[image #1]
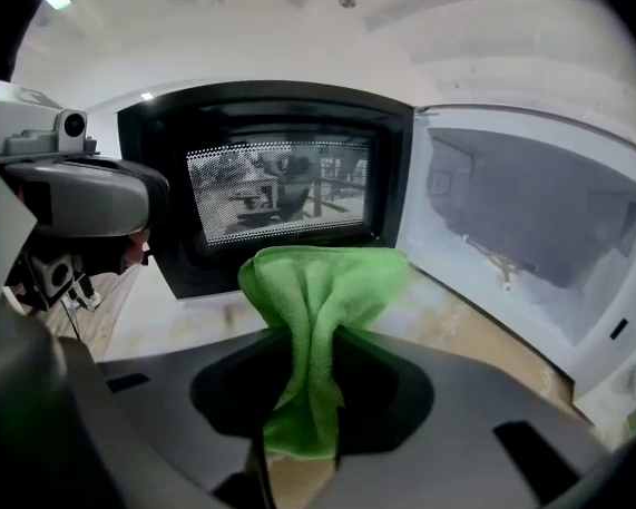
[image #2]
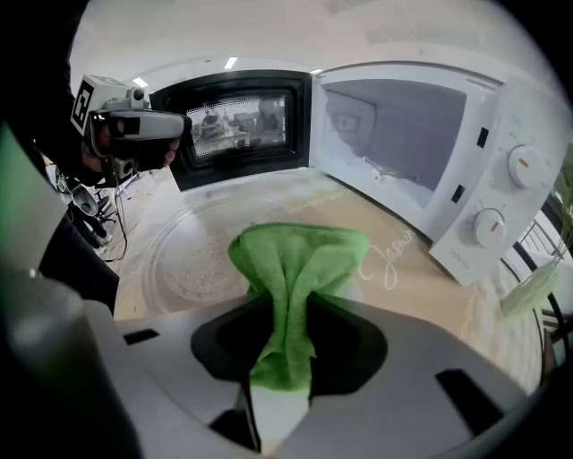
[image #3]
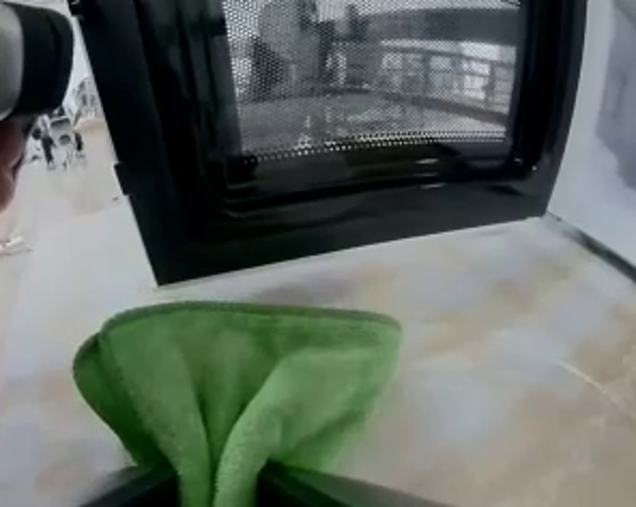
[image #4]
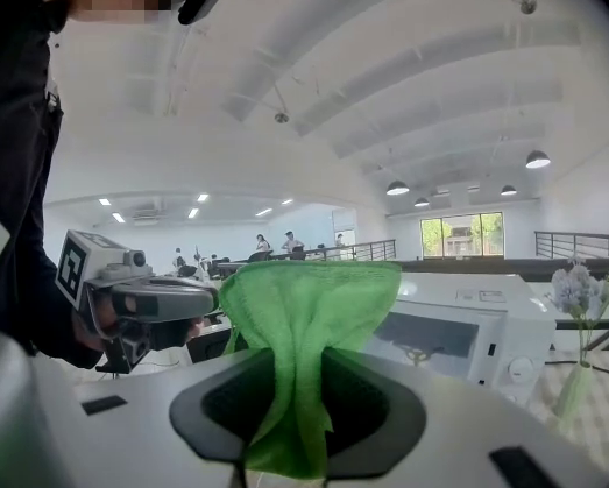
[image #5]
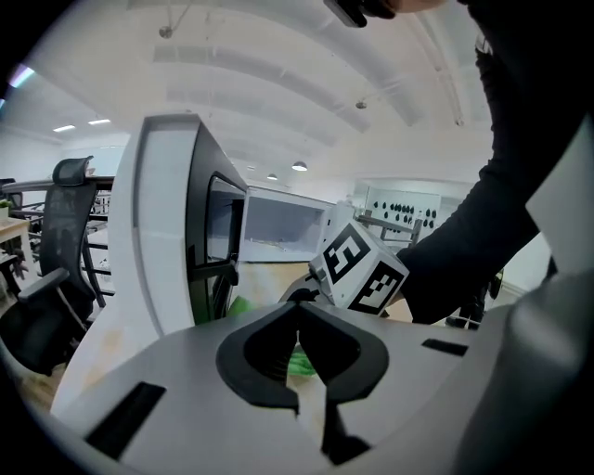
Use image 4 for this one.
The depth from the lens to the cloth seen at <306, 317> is 102 millimeters.
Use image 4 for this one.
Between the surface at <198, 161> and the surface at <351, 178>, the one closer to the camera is the surface at <198, 161>.
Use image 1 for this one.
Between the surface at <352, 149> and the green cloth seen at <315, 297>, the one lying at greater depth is the surface at <352, 149>.
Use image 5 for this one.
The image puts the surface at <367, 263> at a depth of 110 millimeters.
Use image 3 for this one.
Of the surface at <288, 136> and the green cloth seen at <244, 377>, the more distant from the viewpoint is the surface at <288, 136>.
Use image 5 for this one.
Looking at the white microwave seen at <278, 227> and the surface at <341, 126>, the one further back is the surface at <341, 126>.
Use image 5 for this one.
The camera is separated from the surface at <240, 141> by 4282 millimeters.
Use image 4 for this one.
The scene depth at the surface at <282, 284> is 107 millimeters.
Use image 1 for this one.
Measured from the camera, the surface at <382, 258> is 113 millimeters away.
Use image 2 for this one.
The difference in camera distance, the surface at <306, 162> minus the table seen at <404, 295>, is 234 millimeters.
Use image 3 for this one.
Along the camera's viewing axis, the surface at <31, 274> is 230 millimeters out.
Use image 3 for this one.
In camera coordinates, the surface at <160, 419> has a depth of 84 millimeters.
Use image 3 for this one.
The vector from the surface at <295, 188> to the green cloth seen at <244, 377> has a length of 137 millimeters.
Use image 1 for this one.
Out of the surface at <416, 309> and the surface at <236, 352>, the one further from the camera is the surface at <416, 309>.
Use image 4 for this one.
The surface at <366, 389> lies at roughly 61 millimeters from the camera.
